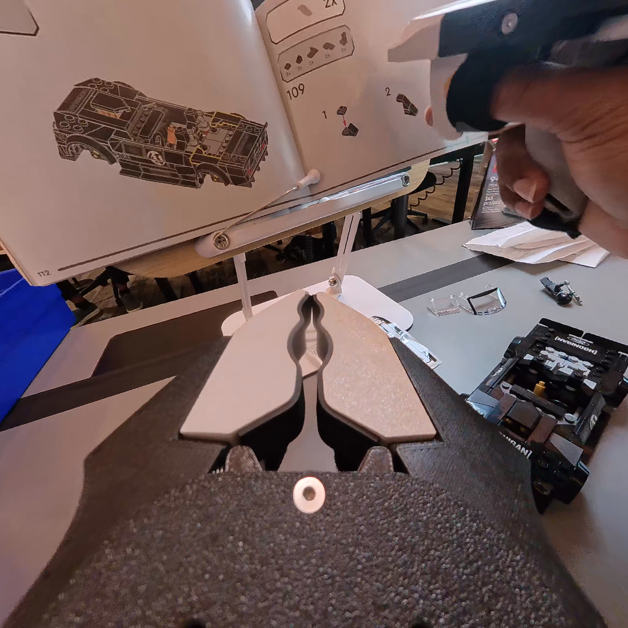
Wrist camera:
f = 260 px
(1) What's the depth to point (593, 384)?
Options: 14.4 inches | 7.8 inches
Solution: 7.8 inches
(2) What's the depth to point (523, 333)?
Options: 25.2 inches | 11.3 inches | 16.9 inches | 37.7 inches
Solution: 11.3 inches
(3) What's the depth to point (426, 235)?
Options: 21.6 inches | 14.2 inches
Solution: 21.6 inches
